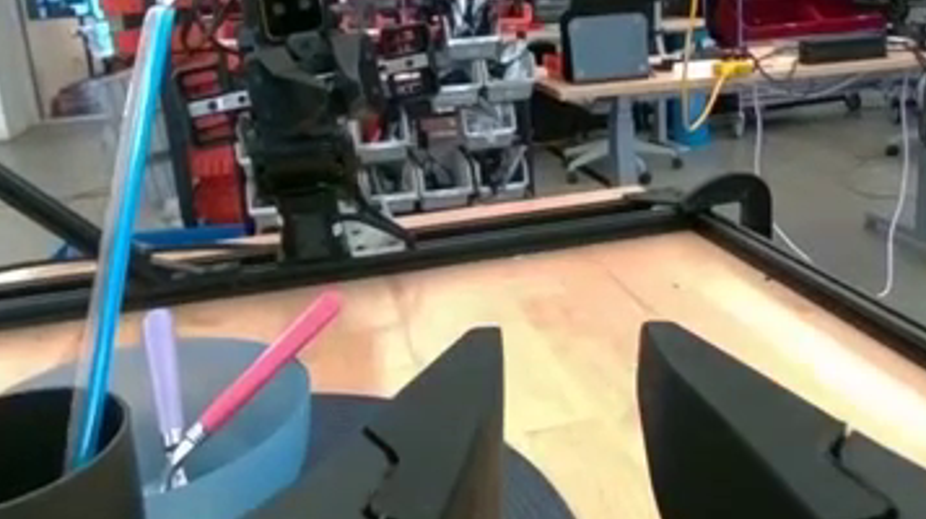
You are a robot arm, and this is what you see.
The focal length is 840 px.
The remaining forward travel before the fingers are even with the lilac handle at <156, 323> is 32.3 centimetres.
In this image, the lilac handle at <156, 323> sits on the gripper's left.
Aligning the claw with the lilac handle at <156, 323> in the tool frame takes 19.6 centimetres left and 16.8 centimetres down.
